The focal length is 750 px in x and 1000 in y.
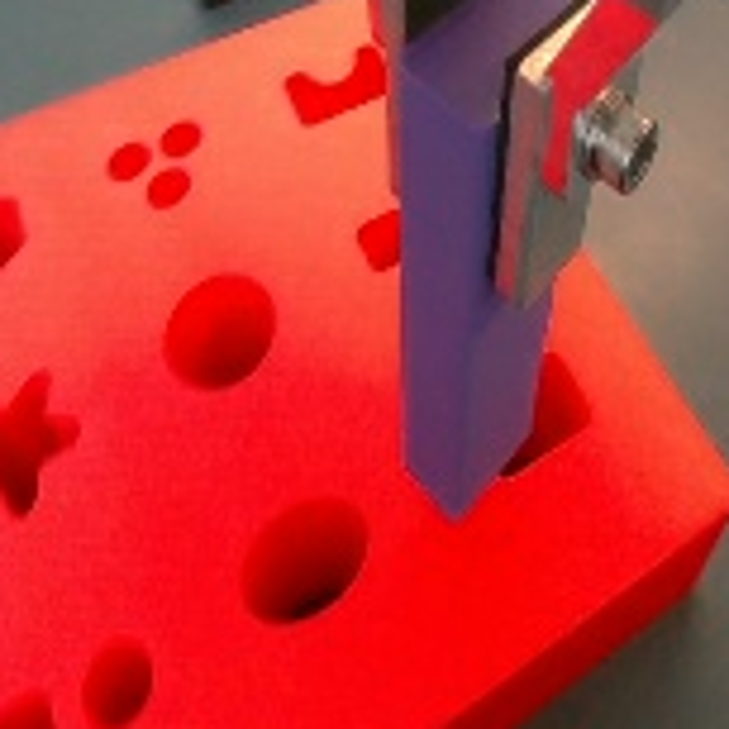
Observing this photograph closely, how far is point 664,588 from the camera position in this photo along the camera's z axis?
22.6 centimetres

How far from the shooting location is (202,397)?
0.236 meters

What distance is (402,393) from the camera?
181mm

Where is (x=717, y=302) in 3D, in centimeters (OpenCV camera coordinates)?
(15.1, -2.0, 30.6)

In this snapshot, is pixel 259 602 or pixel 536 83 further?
pixel 259 602

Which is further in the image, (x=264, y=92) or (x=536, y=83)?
(x=264, y=92)

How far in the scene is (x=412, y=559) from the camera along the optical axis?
0.208 m

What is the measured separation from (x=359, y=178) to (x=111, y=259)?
8.9 centimetres

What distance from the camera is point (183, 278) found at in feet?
0.847

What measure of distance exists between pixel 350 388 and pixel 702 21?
0.288 m

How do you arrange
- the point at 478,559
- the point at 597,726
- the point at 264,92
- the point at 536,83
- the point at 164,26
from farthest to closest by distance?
the point at 164,26 > the point at 264,92 > the point at 597,726 > the point at 478,559 > the point at 536,83

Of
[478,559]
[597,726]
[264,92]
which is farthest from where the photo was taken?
[264,92]

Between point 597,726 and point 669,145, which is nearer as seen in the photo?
point 597,726

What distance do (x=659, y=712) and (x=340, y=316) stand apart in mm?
141

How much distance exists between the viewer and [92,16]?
1.354 feet

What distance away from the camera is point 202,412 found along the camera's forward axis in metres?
0.233

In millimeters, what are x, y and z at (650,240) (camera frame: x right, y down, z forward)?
(128, -42, 323)

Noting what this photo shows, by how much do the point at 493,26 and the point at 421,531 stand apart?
11.5 cm

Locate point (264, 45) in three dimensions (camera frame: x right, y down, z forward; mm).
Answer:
(-41, -100, 314)

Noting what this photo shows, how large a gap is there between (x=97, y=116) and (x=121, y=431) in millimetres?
113

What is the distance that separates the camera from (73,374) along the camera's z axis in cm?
24.2

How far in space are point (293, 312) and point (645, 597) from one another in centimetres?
13.0

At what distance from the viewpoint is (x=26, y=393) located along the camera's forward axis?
0.797 feet
